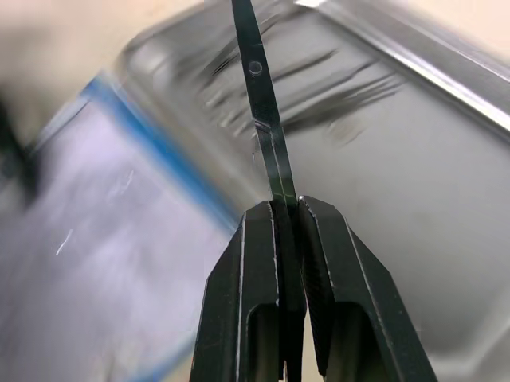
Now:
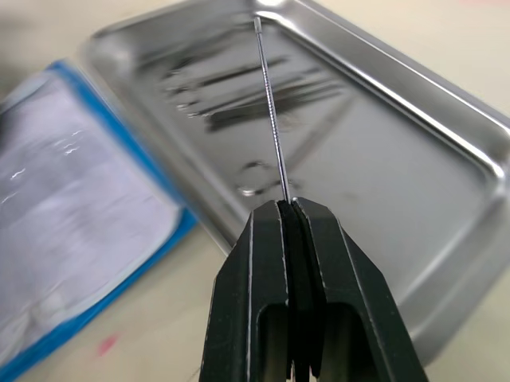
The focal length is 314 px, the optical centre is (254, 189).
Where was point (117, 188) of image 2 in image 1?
[173, 227]
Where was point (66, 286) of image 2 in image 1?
[139, 340]
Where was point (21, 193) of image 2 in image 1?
[78, 237]
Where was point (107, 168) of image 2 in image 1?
[160, 204]
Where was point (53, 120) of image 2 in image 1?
[96, 151]
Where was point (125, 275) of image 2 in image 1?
[196, 326]
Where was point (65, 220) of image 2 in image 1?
[126, 266]
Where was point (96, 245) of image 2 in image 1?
[162, 293]
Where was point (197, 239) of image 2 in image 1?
hidden
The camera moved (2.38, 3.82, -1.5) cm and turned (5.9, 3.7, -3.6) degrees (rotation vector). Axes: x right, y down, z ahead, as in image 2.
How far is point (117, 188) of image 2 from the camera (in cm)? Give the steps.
In image 1: (173, 227)
Lens distortion: small
With the camera's turn undone = (173, 227) rotated by (-5.9, -3.7, 3.6) degrees = (146, 255)
Parallax in y = 255 − 188 = 67 px
Pixels from centre = 255 − 189 = 66 px
Depth = (focal length × move down − pixels from centre × move ahead) / parallax = (314 × 3.82 − 66 × (-1.5)) / 67 = (1199.48 − (-99)) / 67 = 1298.48 / 67 = 19.4 cm
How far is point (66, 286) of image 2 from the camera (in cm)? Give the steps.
In image 1: (139, 340)
Lens distortion: small
With the camera's turn undone = (139, 340) rotated by (-5.9, -3.7, 3.6) degrees = (97, 378)
Parallax in y = 378 − 286 = 92 px
Pixels from centre = 378 − 189 = 189 px
Depth = (focal length × move down − pixels from centre × move ahead) / parallax = (314 × 3.82 − 189 × (-1.5)) / 92 = (1199.48 − (-283.5)) / 92 = 1482.98 / 92 = 16.1 cm
